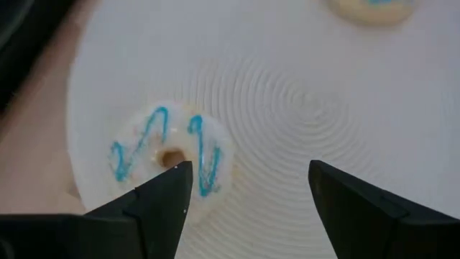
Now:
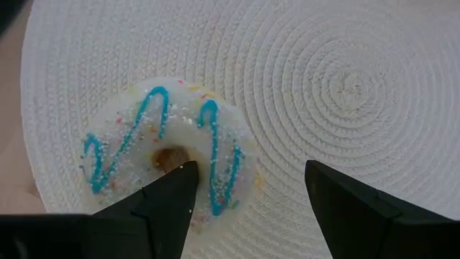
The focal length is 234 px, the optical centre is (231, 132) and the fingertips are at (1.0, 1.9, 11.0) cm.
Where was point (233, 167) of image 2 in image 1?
[215, 161]
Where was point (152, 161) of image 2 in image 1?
[157, 159]
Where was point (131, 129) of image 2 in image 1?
[142, 136]
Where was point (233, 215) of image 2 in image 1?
[217, 197]
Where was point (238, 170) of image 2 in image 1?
[219, 163]
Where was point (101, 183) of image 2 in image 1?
[123, 174]
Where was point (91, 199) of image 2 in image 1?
[116, 185]
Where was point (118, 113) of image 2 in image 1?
[134, 125]
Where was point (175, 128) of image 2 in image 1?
[173, 135]
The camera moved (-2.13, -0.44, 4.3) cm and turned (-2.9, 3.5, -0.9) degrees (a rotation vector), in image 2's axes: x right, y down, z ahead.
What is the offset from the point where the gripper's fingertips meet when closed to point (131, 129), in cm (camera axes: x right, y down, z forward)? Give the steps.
In image 1: (142, 136)
Lens distortion: small
With the camera's turn undone = (142, 136) rotated by (2.9, -3.5, 0.9) degrees = (125, 123)
Shift in x = 125 - 131 = -6 px, too small to triangulate
Estimated depth ≈ 9.5 cm
Right of the camera = (x - centre x) × depth / focal length = (131 - 231) × 9.5 / 234 = -4.1 cm
Down from the camera = (y - centre y) × depth / focal length = (129 - 132) × 9.5 / 234 = -0.1 cm
Offset = (right, down, depth) - fingertips = (-4.1, -0.1, 9.5) - (1.0, 1.9, 11.0) = (-5.1, -2.0, -1.5) cm
Would closing now pinch that exact spot? no
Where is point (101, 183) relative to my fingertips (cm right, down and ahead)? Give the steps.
In image 1: (123, 174)
Lens distortion: small
With the camera's turn undone = (123, 174) rotated by (2.9, -3.5, 0.9) degrees = (105, 161)
Shift in y = 161 - 183 = -22 px
Pixels from centre = 161 - 132 = 29 px
Depth = (focal length × move down - pixels from centre × move ahead) / shift = (234 × (-0.44) - 29 × 4.3) / (-22) = (-102.96 - 124.7) / (-22) = -227.66 / (-22) = 10.3 cm
Right of the camera = (x - centre x) × depth / focal length = (101 - 231) × 10.3 / 234 = -5.7 cm
Down from the camera = (y - centre y) × depth / focal length = (183 - 132) × 10.3 / 234 = 2.2 cm
Offset = (right, down, depth) - fingertips = (-5.7, 2.2, 10.3) - (1.0, 1.9, 11.0) = (-6.7, 0.3, -0.7) cm
Would closing now pinch that exact spot? no
